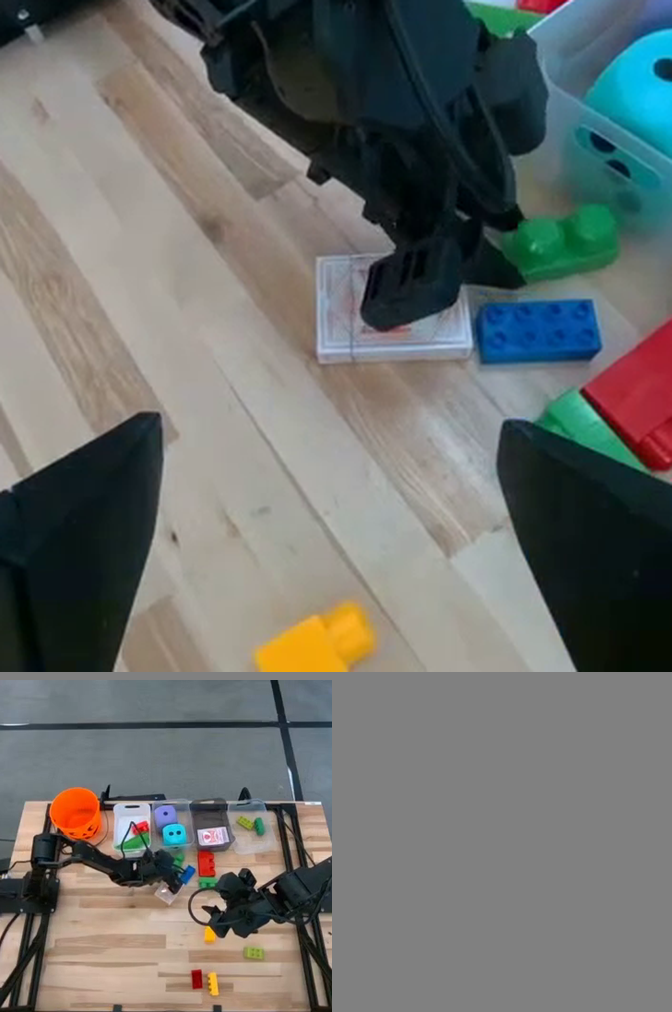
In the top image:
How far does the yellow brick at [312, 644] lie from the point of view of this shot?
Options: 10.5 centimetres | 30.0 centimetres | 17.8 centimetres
30.0 centimetres
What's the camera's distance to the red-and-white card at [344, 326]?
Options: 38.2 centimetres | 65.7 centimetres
38.2 centimetres
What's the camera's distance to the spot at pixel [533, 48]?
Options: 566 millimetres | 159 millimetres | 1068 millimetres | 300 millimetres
300 millimetres
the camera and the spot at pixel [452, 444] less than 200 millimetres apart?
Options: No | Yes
No
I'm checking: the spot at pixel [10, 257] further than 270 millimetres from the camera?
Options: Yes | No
Yes
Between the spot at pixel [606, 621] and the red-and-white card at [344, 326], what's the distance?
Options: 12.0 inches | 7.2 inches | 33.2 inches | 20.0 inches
12.0 inches
